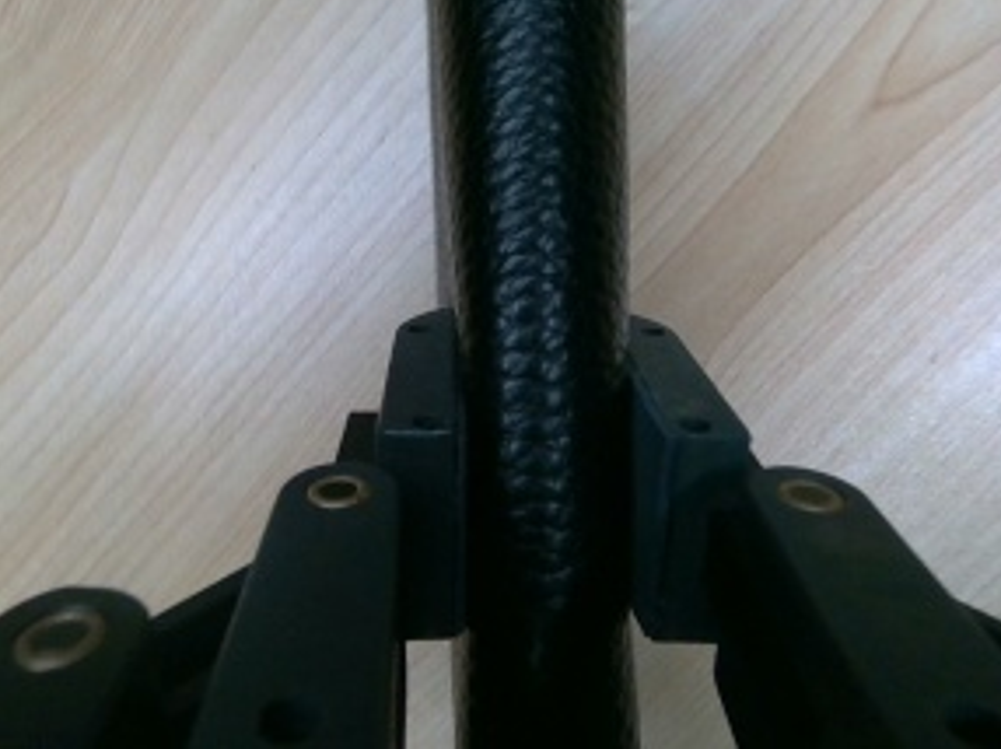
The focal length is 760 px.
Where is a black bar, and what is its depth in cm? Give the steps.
Location: (533, 120)
Edges: (461, 331), (625, 325)
Size in pixels = √((625 - 461)² + (331 - 325)²) = 164 px
True size ≈ 1.9 cm
Depth = focal length · true size / size in pixels = 760 · 1.9 / 164 = 8.8 cm
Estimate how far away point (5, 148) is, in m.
0.195
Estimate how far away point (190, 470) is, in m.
0.181
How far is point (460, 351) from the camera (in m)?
0.094
